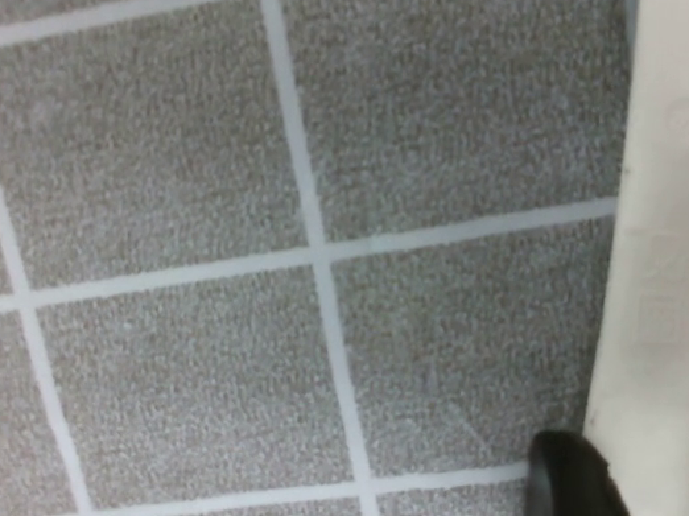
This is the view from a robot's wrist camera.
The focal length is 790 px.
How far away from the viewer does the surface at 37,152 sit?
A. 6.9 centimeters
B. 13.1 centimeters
B
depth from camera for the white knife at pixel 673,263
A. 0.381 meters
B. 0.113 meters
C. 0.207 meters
B
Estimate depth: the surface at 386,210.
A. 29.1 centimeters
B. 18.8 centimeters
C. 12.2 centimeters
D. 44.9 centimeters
C
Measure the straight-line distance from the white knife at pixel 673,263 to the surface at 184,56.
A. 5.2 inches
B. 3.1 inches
B
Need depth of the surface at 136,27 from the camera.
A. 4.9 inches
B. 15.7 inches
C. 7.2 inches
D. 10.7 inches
A
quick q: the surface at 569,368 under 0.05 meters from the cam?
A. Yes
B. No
B
